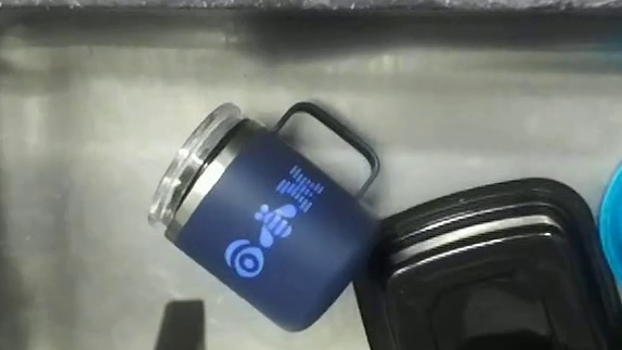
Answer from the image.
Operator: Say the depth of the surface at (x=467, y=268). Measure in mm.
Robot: 462 millimeters
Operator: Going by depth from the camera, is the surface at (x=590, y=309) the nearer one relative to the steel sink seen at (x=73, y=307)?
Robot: yep
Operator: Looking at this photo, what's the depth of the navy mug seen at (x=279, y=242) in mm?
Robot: 433 millimeters
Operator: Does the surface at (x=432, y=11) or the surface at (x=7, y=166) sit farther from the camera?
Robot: the surface at (x=7, y=166)
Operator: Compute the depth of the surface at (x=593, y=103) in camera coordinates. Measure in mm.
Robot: 485 millimeters
